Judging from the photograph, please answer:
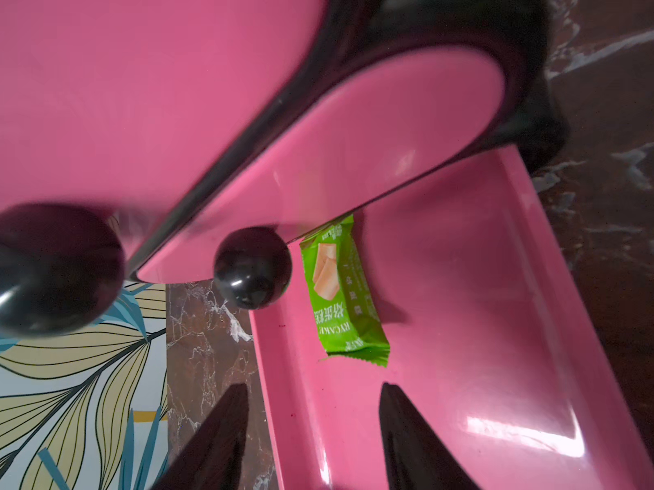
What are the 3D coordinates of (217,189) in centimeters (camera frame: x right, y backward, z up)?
(-2.9, -7.1, 1.4)

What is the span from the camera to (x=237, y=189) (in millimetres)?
73

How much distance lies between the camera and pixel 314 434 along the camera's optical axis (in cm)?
19.2

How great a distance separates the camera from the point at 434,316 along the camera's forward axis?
144 millimetres

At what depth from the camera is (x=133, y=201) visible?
0.07 m

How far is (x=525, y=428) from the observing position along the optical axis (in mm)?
119

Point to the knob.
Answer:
(38,269)

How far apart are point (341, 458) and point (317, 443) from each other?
19 mm

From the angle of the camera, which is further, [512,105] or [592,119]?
[592,119]

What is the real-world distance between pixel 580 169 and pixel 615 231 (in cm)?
2.6

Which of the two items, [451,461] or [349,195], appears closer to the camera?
[451,461]

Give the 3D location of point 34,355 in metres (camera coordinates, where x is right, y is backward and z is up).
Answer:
(-0.423, -0.374, -0.148)

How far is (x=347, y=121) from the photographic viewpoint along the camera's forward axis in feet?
0.19

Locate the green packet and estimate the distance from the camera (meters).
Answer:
(344, 297), 0.152 meters

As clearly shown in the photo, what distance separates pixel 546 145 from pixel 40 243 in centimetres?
14.4

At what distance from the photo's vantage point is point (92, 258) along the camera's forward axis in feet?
0.20

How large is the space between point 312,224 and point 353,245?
53mm

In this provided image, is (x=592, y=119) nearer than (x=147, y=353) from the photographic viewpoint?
Yes

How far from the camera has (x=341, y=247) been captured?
0.515ft
